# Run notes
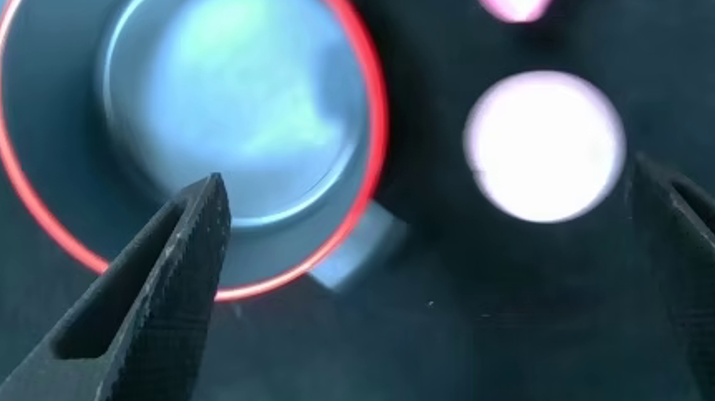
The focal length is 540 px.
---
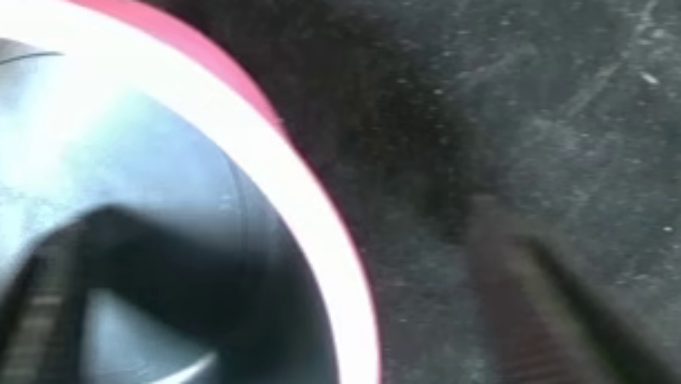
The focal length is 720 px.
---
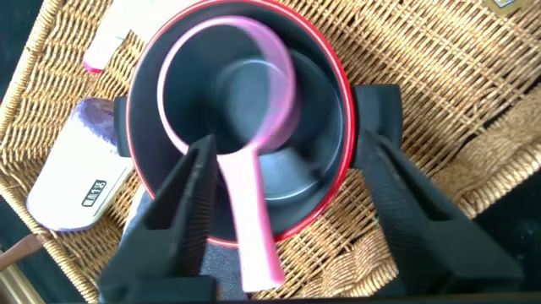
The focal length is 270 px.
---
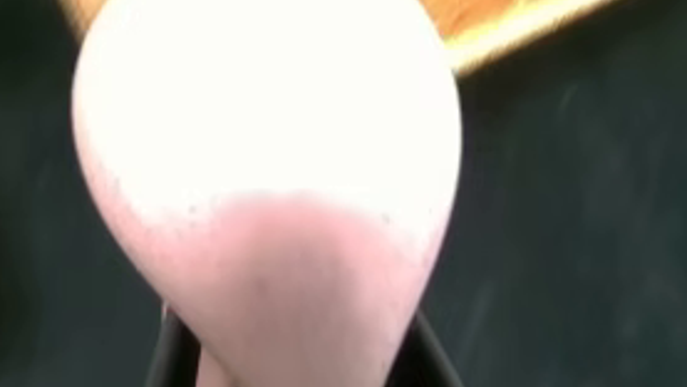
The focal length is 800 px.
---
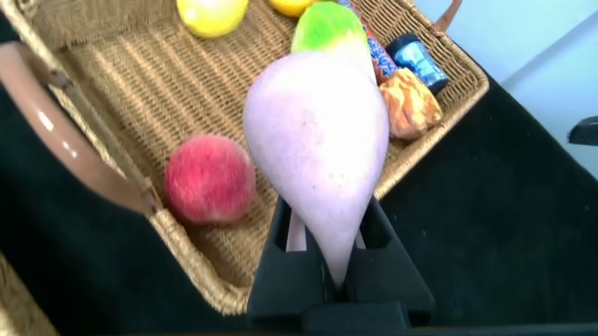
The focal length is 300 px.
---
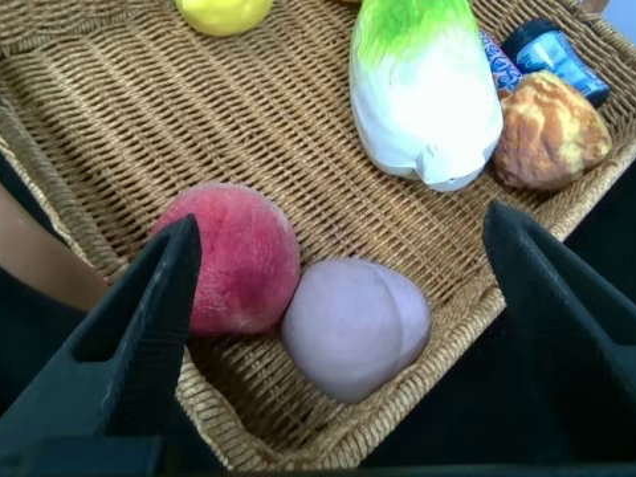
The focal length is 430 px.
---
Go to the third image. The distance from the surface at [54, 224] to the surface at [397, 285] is 288 millimeters.
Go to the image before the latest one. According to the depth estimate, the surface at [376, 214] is 89 millimeters from the camera.
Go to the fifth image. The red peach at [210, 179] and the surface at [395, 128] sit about 207 millimeters from each other.
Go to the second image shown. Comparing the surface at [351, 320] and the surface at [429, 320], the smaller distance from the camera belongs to the surface at [351, 320].
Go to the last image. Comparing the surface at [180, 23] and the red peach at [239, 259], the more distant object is the surface at [180, 23].
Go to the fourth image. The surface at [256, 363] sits 74 millimeters from the camera.
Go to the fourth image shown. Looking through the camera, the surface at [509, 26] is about 264 millimeters away.
